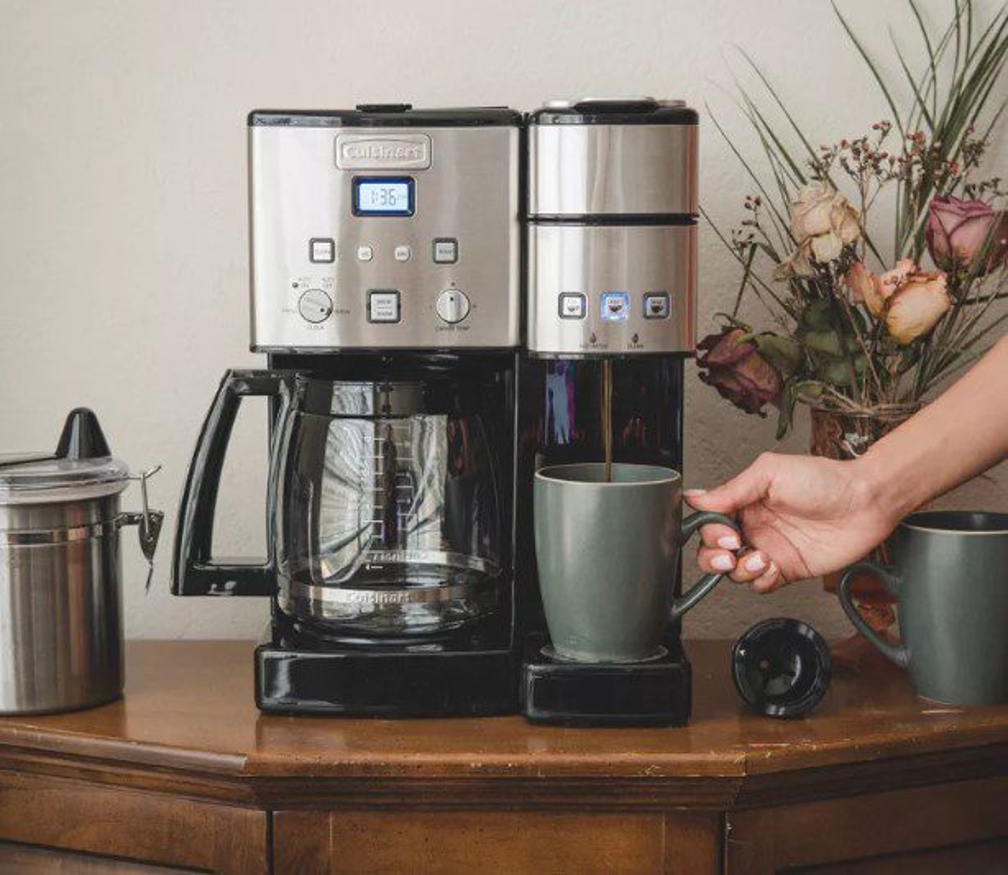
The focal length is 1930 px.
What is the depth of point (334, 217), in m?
1.221
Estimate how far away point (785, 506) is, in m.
1.325
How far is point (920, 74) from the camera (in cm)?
152.9
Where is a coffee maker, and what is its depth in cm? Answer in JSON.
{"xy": [601, 340], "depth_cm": 120.8}
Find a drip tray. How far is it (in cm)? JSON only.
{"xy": [606, 690], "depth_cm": 122.6}
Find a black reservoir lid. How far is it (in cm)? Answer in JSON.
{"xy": [389, 117], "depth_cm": 121.7}
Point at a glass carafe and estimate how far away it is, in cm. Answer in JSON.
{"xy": [383, 506], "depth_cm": 127.7}
